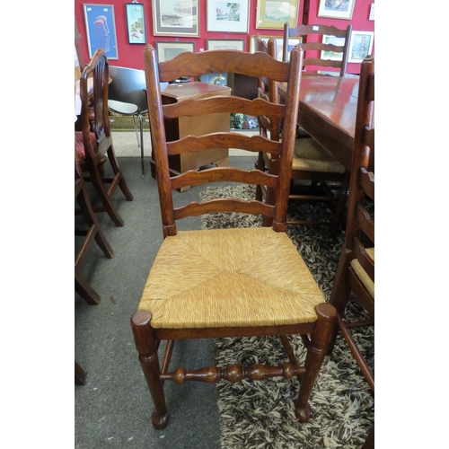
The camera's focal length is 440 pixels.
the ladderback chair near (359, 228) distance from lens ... 1.13 m
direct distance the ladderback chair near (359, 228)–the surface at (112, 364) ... 0.84 m
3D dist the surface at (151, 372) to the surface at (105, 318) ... 0.54 m
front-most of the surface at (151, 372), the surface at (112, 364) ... the surface at (151, 372)
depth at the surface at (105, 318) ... 1.54 m
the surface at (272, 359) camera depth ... 1.36 m
